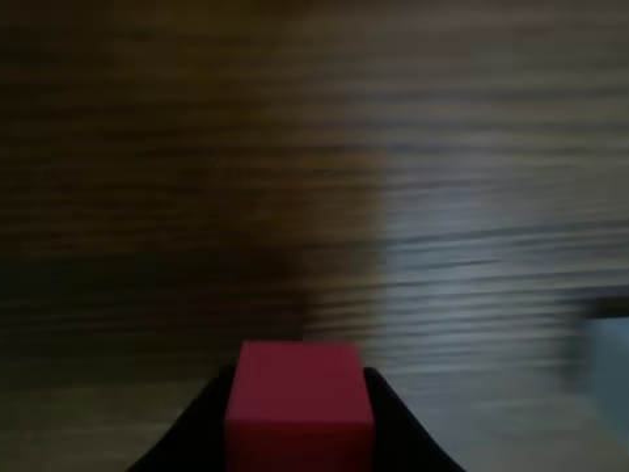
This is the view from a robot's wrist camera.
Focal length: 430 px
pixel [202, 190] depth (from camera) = 0.11 m
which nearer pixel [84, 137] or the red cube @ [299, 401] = The red cube @ [299, 401]
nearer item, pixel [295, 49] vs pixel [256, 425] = Pixel [256, 425]
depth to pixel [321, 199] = 0.11 m
